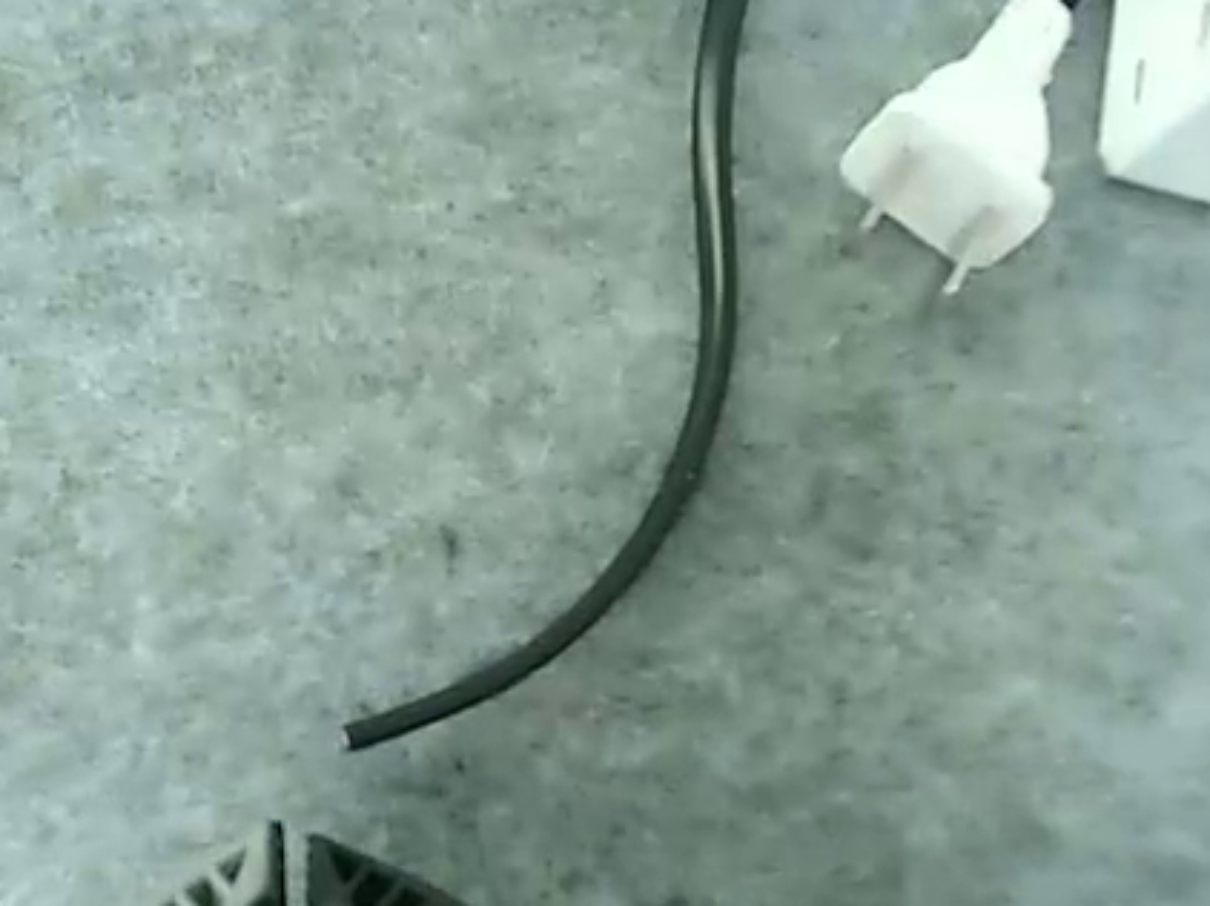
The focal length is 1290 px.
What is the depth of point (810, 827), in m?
0.15
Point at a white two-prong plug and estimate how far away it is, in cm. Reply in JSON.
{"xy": [953, 156], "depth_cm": 15.8}
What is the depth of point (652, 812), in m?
0.15
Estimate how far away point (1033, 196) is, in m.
0.16
